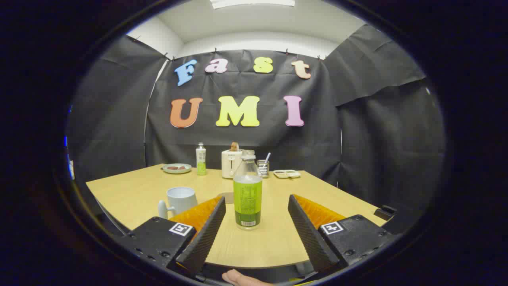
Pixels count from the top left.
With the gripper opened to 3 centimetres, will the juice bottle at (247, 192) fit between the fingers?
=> No
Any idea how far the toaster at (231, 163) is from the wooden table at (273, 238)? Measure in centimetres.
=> 52.3 centimetres
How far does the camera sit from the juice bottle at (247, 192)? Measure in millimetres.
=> 236 millimetres
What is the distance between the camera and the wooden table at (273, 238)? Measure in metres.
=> 0.201 metres
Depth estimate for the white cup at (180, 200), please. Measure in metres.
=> 0.227 metres
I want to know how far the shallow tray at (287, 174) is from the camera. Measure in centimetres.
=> 74.0 centimetres
